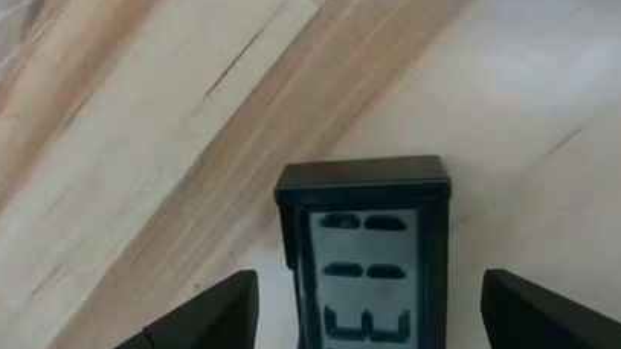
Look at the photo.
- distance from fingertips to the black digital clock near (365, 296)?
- roughly 0.5 inches
